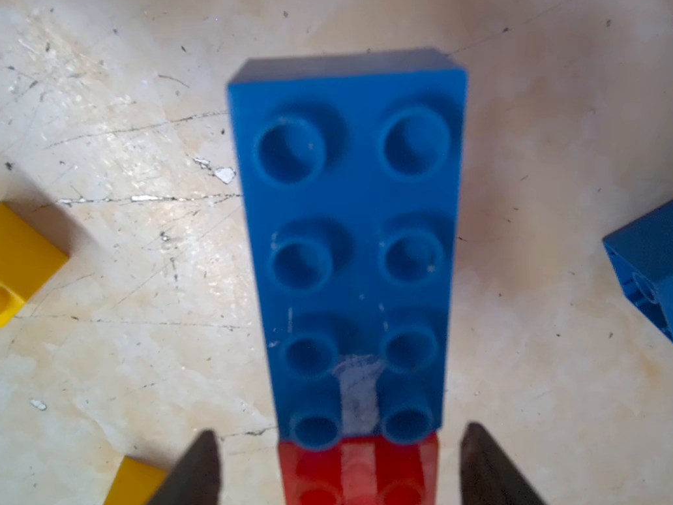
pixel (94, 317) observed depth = 18.9 cm
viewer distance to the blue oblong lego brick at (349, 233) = 6.5 cm
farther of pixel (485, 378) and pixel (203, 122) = pixel (485, 378)
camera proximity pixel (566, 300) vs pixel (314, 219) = pixel (314, 219)
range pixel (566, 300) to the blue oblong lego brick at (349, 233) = 16.3 cm
